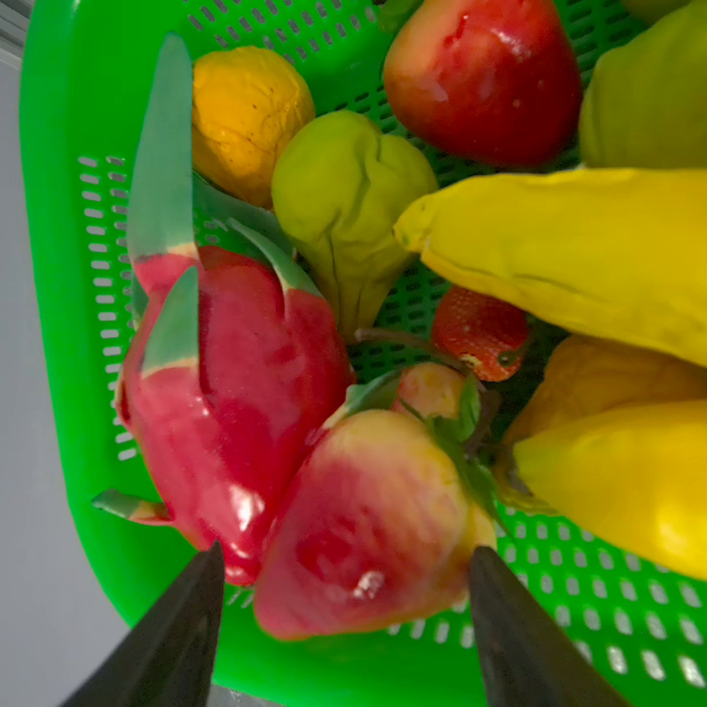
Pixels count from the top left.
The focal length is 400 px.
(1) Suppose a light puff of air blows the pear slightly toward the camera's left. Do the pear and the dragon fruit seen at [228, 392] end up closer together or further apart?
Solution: closer together
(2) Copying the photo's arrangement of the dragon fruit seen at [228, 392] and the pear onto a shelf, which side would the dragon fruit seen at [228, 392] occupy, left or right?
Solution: left
